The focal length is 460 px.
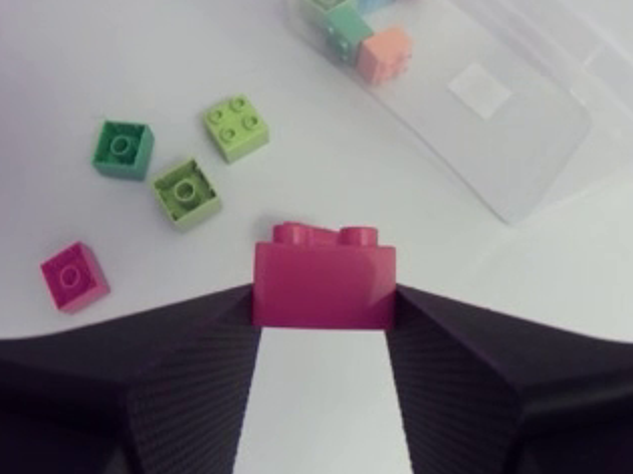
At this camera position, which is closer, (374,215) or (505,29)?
(505,29)

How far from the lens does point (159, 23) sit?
319 mm

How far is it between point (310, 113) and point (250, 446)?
0.715 feet

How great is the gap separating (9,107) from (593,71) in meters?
0.380

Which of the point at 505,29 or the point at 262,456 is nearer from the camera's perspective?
the point at 505,29

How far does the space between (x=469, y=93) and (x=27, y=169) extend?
11.61 inches

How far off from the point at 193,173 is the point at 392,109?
0.140m

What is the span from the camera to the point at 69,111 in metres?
0.293

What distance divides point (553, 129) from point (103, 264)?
0.263m

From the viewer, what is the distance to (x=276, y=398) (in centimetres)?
25.1

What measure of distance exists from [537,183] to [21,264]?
32.2cm

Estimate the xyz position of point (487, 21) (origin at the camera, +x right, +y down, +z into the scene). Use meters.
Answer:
(0.070, -0.086, 0.162)

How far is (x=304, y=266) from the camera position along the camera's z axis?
0.095m

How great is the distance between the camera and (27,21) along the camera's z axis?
0.316m

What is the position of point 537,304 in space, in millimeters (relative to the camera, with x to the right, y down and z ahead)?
(143, 48, 273)

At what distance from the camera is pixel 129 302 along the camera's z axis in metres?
0.260

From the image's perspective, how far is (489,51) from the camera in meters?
0.178

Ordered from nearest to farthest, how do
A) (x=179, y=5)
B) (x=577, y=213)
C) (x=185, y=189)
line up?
(x=185, y=189), (x=577, y=213), (x=179, y=5)

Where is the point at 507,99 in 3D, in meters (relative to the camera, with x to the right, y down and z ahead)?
(0.090, -0.063, 0.195)

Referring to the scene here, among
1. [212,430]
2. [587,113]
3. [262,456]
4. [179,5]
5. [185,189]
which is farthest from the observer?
[179,5]

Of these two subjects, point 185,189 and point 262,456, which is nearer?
point 262,456

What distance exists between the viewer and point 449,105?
0.241 m

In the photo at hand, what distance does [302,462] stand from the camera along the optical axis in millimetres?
241
